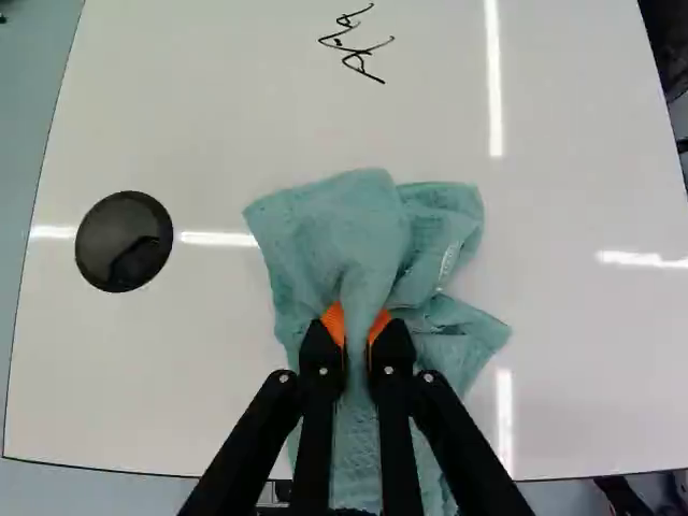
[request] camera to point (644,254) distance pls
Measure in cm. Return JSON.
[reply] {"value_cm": 21.4}
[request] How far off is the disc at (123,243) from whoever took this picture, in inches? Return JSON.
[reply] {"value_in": 8.7}
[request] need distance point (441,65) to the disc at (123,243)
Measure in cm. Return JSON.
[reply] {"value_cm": 33.3}
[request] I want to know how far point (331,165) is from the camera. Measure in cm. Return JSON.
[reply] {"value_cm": 22.9}
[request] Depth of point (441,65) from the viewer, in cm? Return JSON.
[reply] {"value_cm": 24.1}
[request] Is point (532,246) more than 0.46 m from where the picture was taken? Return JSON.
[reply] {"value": false}
